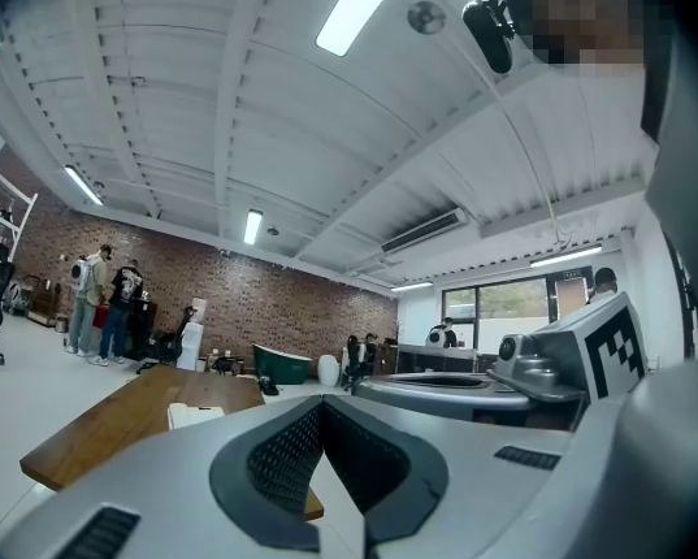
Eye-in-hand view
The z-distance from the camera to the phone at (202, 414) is 1.2 ft.
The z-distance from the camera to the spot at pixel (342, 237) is 11.8 ft.
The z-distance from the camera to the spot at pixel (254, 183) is 7.8 ft.
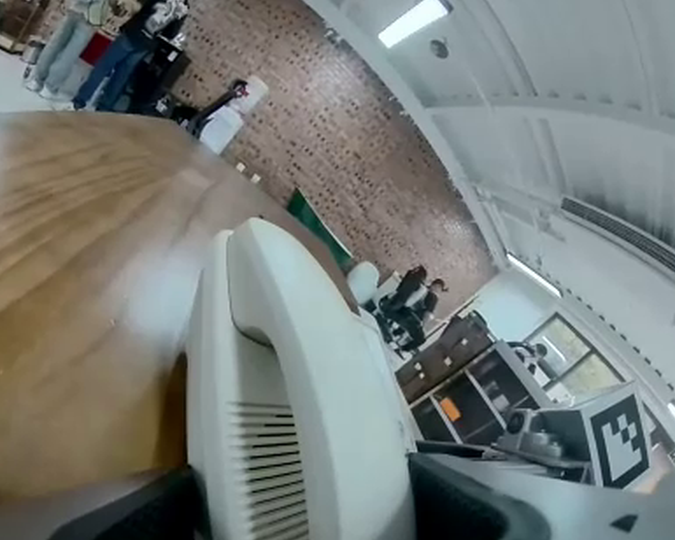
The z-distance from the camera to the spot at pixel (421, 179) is 12.9 ft.
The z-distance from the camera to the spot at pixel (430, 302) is 12.2 ft.
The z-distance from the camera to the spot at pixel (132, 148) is 1.0 ft.
